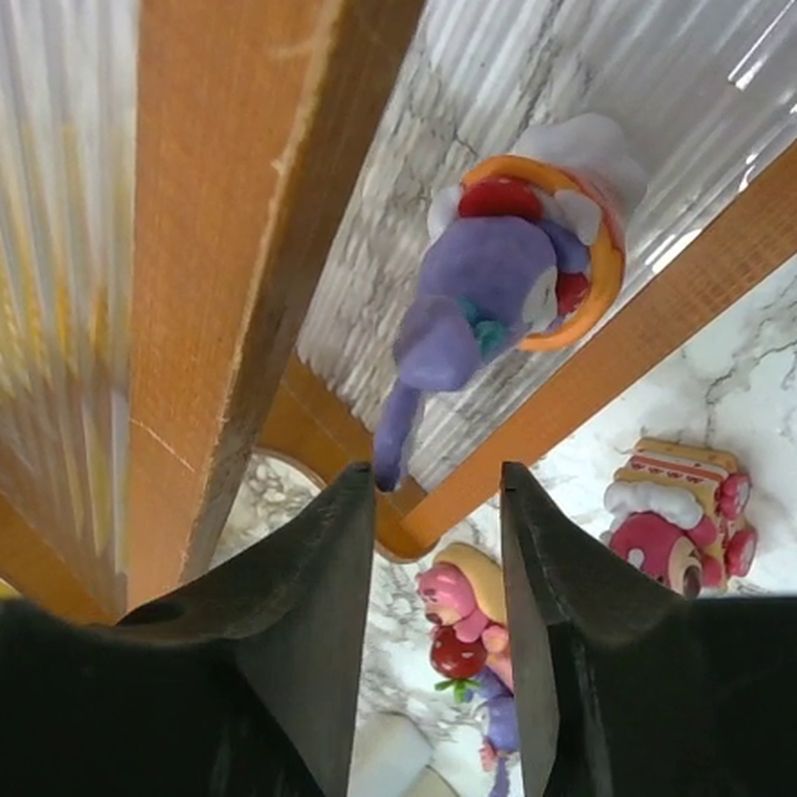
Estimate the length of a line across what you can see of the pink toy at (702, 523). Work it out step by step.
Physical size ≈ 5.7 cm
Opposite edges: (605, 505), (756, 533)
Size in pixels = √((756 − 605)² + (533 − 505)²) = 154 px
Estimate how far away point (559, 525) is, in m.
0.106
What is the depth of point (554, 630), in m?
0.067
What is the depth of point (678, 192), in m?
0.206
